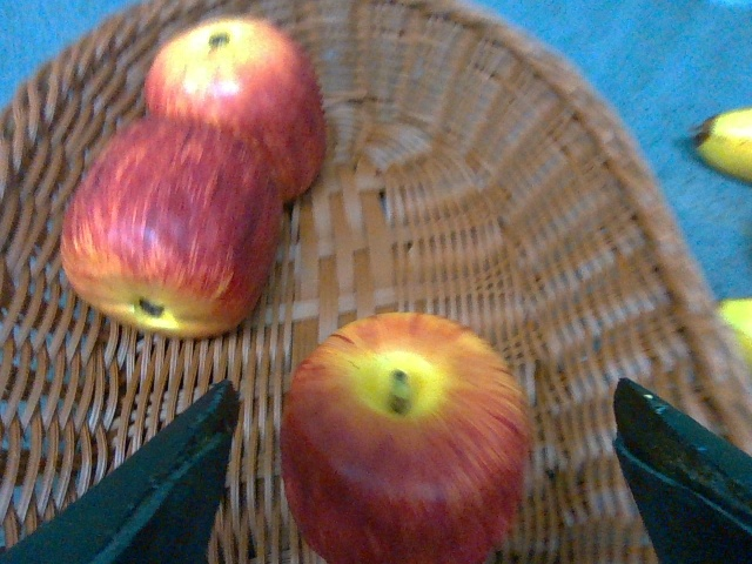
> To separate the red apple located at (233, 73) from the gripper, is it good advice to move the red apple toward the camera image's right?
no
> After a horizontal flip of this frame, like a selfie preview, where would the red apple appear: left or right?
right
